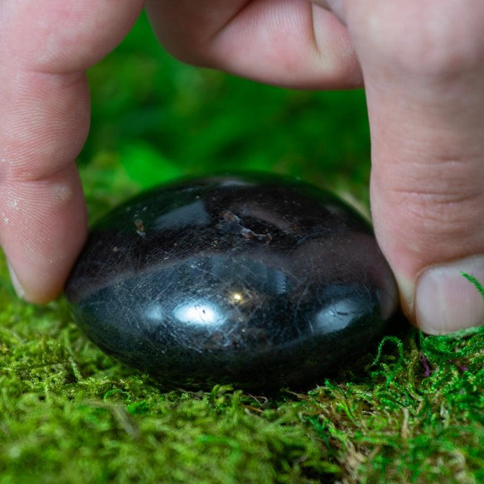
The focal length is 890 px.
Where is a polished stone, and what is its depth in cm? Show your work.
Pixel: (232, 283)
Edge pixels: (68, 283), (394, 285)
Apparent size = √((394 − 68)² + (285 − 283)²) = 326 px
Actual size ≈ 6.3 cm
Depth = focal length × actual size ÷ apparent size = 890 × 6.3 ÷ 326 = 17.2 cm
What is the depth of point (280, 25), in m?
0.20
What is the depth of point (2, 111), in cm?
18.4
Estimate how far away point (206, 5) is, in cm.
20.6
